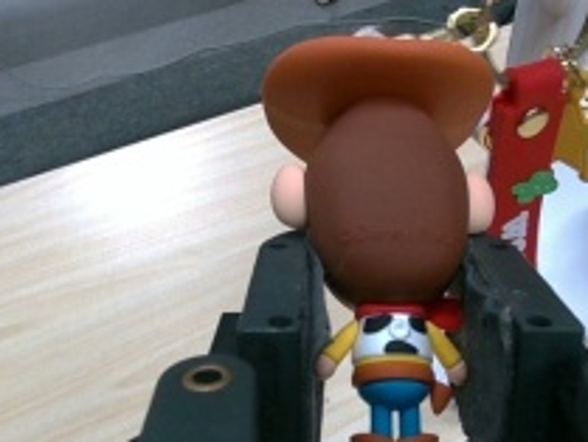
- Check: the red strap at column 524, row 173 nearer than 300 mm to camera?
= Yes.
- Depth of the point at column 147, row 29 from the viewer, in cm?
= 184.4
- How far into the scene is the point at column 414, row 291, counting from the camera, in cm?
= 9.3
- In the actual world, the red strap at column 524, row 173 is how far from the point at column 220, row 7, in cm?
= 185.6
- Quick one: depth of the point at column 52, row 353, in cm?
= 31.2
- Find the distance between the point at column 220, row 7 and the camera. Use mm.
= 1896
